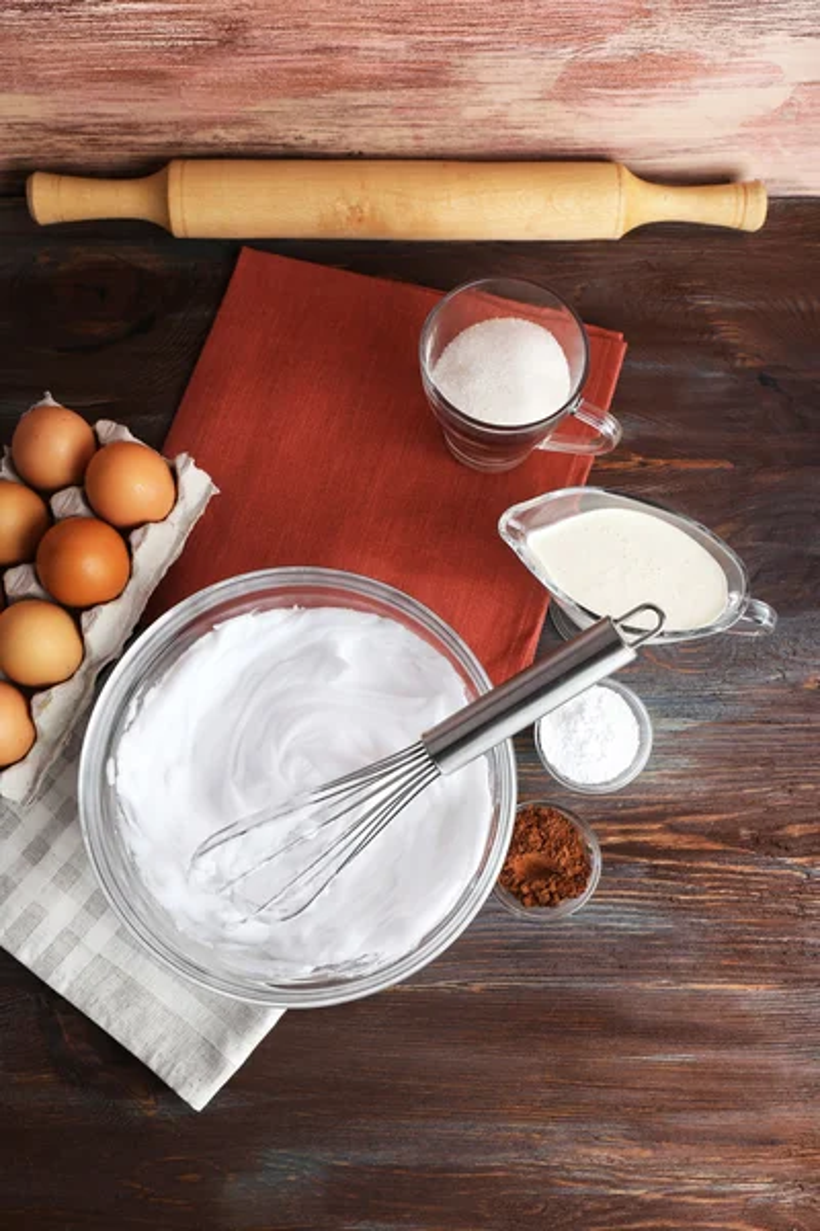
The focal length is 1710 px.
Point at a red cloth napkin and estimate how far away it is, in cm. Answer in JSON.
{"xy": [355, 454], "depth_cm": 95.0}
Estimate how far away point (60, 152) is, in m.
0.963
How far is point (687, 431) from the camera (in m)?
0.964
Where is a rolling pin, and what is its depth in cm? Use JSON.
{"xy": [396, 202], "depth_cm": 93.7}
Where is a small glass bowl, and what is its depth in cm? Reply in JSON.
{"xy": [564, 903], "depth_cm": 91.5}
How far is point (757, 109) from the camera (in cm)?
92.9
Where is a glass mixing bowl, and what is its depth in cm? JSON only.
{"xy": [150, 676], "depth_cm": 88.8}
